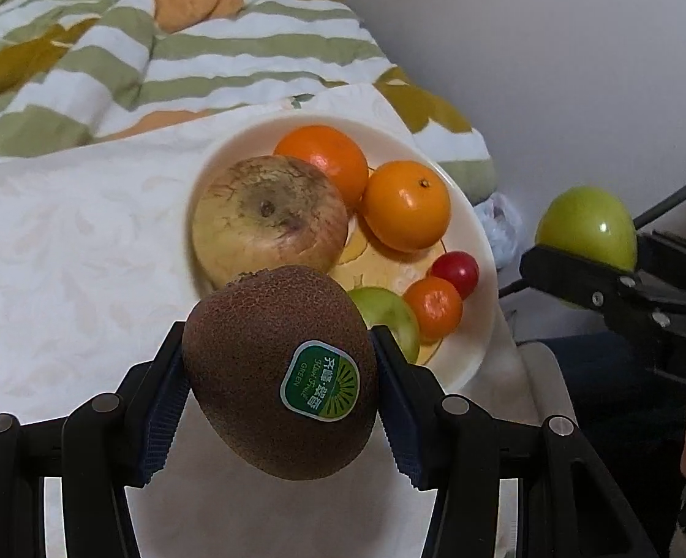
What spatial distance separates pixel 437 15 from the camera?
717mm

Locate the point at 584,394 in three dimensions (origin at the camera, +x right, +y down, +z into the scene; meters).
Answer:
(0.329, 0.162, 0.417)

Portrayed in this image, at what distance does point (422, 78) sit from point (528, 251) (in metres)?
0.85

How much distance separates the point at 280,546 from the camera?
0.16m

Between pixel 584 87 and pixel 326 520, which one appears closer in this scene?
pixel 326 520

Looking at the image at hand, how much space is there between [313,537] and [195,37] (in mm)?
734

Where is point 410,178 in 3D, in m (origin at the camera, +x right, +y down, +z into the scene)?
(0.041, -0.058, 0.216)

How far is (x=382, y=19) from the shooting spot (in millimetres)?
864

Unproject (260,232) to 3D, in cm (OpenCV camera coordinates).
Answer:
(-3.3, -1.9, 14.8)

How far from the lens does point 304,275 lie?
102 millimetres

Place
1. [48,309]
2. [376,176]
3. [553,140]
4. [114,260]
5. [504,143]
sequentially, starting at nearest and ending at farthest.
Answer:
[48,309] → [114,260] → [376,176] → [553,140] → [504,143]

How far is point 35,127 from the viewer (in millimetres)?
295

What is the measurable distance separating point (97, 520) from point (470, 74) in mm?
892

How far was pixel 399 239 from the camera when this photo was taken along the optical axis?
0.736 ft

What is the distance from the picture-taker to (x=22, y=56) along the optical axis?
34.3 cm

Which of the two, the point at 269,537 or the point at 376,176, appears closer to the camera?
the point at 269,537

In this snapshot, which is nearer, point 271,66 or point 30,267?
point 30,267

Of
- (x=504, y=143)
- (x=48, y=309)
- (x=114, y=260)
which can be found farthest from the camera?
(x=504, y=143)

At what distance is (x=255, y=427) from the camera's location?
8.6 centimetres

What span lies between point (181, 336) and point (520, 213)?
0.77 metres

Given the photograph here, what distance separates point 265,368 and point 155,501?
12.7 centimetres

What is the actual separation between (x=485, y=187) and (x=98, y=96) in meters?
0.57

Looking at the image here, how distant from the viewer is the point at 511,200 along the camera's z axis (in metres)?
0.74
